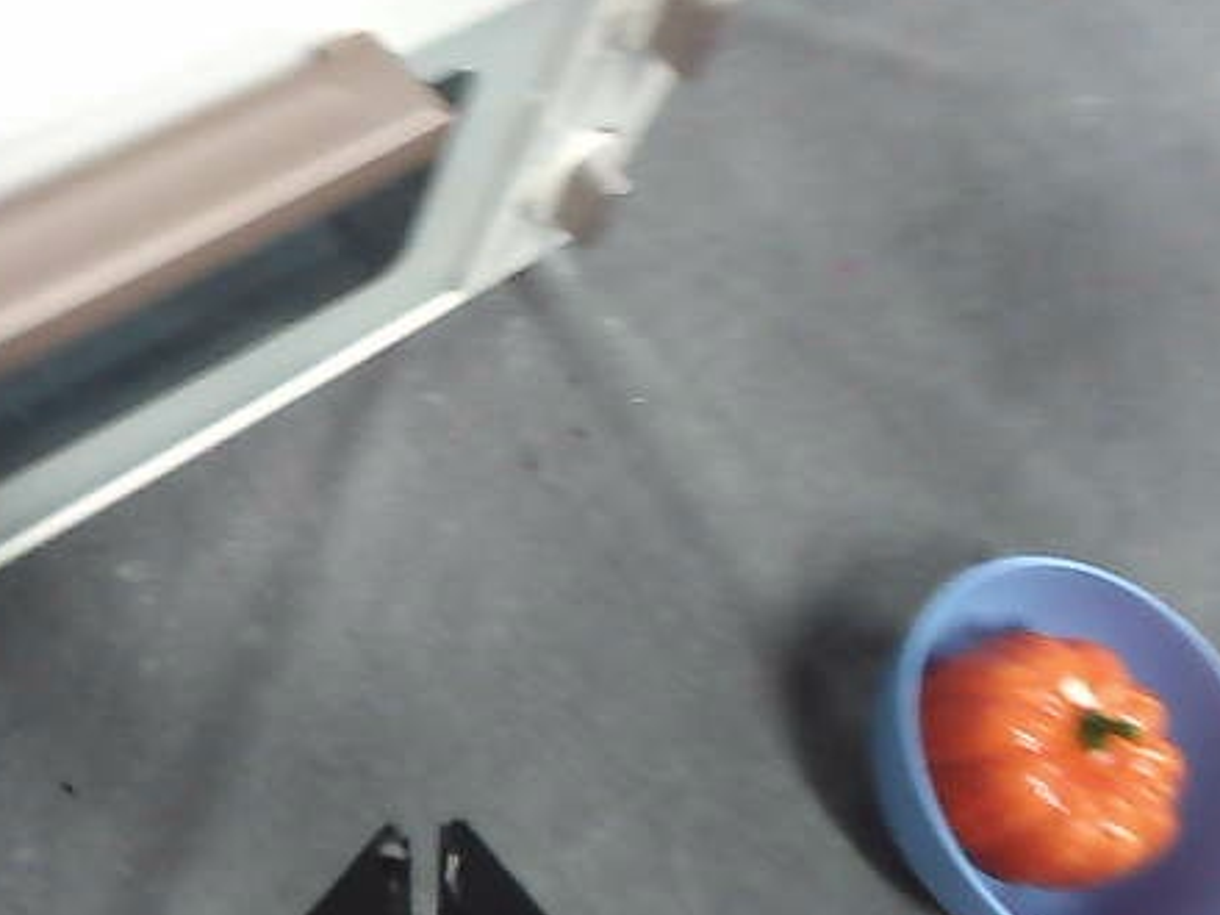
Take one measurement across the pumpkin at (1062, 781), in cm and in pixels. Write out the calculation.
Physical span ≈ 8.1 cm
Endpoints: (1008, 634), (1099, 881)
Apparent span = √((1099 - 1008)² + (881 - 634)²) = 263 px
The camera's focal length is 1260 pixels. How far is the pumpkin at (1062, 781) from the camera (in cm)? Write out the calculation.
Depth = focal length · physical span / apparent span = 1260 · 8.1 / 263 = 38.8 cm
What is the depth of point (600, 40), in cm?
33.0
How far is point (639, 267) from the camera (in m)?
0.504
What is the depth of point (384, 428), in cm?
44.4
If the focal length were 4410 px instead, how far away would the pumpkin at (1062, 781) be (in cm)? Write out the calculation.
Depth = focal length · physical span / apparent span = 4410 · 8.1 / 263 = 135.8 cm
